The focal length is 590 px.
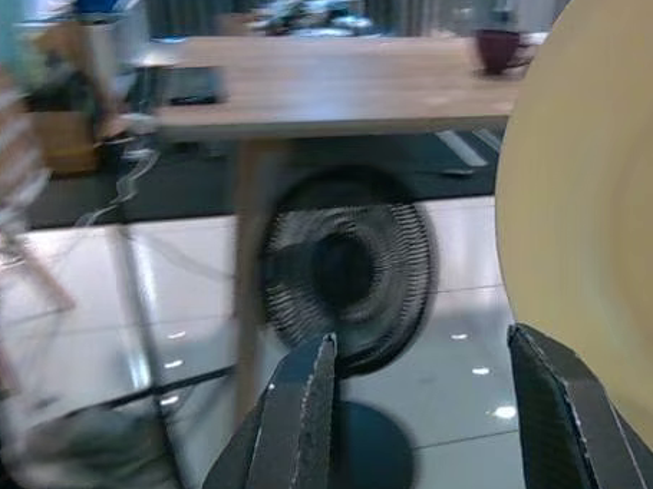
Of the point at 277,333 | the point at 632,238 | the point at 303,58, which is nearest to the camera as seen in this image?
the point at 632,238

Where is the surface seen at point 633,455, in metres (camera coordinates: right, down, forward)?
(0.040, 0.027, 0.071)

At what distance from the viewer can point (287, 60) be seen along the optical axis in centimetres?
101.7

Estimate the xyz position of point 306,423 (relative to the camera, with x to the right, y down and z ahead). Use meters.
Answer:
(-0.003, 0.026, 0.083)

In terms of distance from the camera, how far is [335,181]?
2.706 ft

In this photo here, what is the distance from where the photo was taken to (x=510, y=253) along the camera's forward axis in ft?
0.639

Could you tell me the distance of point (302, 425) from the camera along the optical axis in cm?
8.2

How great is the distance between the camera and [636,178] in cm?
16.9

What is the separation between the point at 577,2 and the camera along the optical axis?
0.571 ft

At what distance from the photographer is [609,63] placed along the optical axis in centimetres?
17.2

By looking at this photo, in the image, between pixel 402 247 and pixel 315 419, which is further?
pixel 402 247

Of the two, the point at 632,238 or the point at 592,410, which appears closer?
the point at 592,410

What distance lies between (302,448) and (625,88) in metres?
0.150

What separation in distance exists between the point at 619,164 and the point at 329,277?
656 mm

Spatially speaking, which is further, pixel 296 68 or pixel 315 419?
pixel 296 68

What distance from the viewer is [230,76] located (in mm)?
886

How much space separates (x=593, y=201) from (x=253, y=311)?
66.5 centimetres

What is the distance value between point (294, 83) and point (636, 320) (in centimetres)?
74.2

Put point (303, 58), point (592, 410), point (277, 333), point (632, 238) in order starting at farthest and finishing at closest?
point (303, 58), point (277, 333), point (632, 238), point (592, 410)

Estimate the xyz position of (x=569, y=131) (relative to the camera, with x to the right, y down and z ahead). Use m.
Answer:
(0.077, -0.036, 0.182)

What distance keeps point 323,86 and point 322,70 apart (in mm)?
109

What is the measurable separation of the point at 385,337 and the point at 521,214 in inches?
26.32

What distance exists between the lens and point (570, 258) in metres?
0.180
